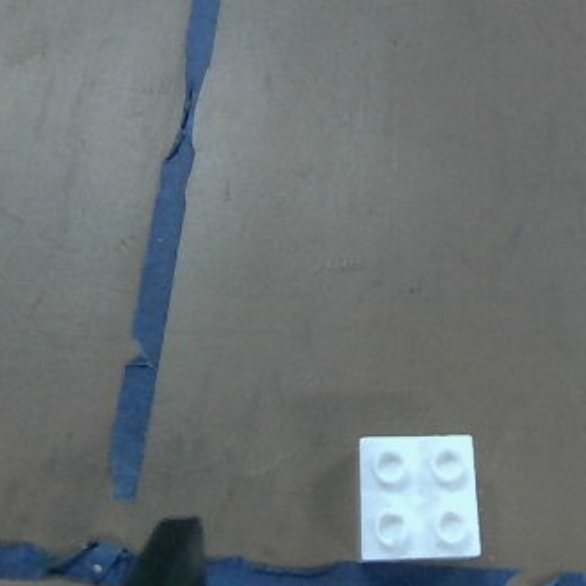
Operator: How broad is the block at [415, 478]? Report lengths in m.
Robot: Maybe 0.031 m.
